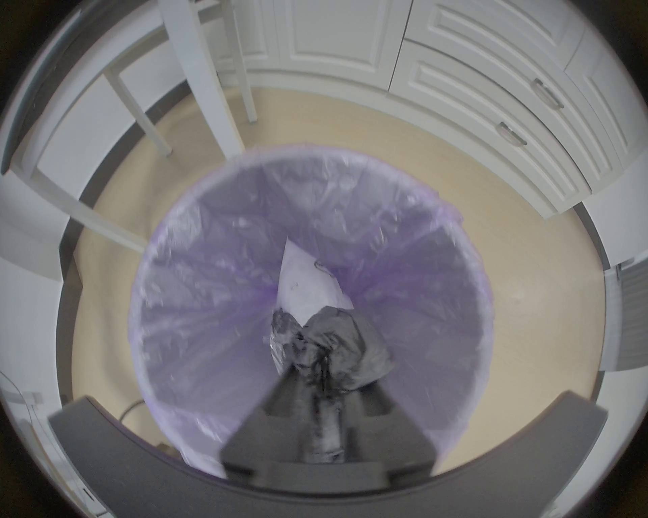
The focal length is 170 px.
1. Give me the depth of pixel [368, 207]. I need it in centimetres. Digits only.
12.0
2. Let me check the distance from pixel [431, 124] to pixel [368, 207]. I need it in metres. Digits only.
0.609
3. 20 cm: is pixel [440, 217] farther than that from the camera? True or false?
false
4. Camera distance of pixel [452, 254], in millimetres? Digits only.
100
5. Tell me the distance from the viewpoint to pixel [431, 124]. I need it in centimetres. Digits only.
43.2
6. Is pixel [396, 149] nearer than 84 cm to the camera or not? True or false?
true
